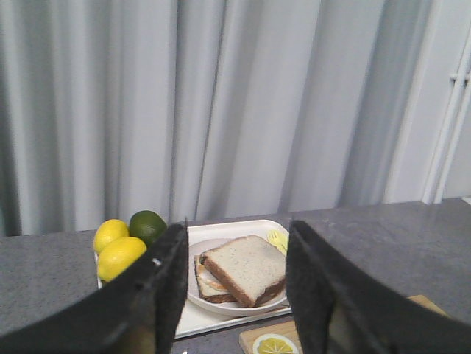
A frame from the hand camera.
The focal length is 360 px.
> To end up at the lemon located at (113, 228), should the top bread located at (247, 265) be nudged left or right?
left
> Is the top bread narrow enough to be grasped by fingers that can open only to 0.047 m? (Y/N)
N
